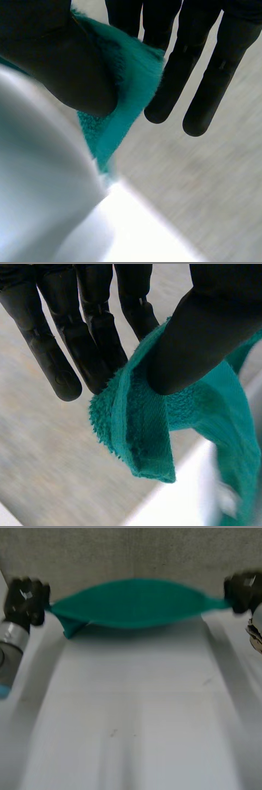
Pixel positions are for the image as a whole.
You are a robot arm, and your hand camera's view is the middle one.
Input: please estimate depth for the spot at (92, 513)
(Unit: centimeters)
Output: It's 51.6 cm away.
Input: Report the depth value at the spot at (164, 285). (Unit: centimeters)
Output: I'd estimate 60.7 cm.
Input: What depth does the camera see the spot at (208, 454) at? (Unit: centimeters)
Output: It's about 48.3 cm away.
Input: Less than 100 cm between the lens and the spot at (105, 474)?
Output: Yep
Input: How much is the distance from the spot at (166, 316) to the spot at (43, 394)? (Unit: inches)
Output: That's roughly 15.4 in.
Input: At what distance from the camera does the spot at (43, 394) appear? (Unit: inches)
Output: Its depth is about 20.9 in.
